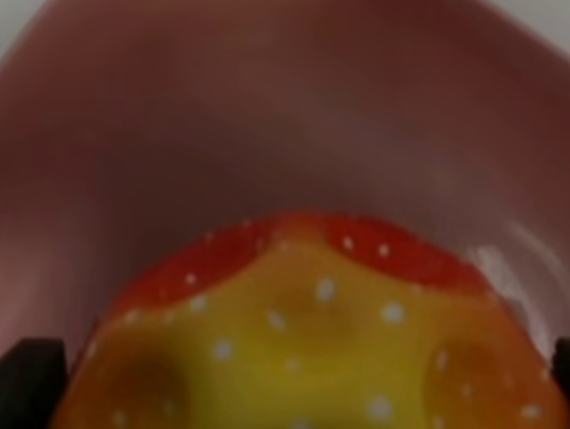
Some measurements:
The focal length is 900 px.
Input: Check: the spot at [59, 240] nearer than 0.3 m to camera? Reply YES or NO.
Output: YES
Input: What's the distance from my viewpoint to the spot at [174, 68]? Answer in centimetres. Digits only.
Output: 15.5
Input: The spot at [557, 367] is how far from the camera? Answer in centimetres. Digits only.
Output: 11.7
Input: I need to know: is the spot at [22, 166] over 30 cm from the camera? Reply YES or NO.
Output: NO
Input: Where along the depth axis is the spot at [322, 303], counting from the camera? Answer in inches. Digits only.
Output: 3.4
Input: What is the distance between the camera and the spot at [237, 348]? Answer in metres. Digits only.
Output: 0.084
